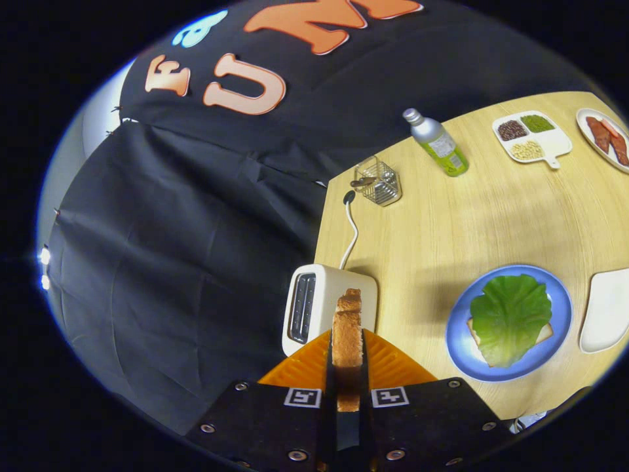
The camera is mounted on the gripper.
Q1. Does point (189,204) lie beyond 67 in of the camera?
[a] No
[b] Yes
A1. a

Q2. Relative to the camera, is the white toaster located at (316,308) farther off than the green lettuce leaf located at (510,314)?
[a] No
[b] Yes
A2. b

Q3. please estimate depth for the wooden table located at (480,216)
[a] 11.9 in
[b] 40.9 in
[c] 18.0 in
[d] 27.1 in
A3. a

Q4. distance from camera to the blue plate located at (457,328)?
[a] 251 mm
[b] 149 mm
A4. a

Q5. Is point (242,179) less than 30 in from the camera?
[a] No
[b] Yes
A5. a

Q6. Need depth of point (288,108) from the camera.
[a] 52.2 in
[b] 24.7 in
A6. b

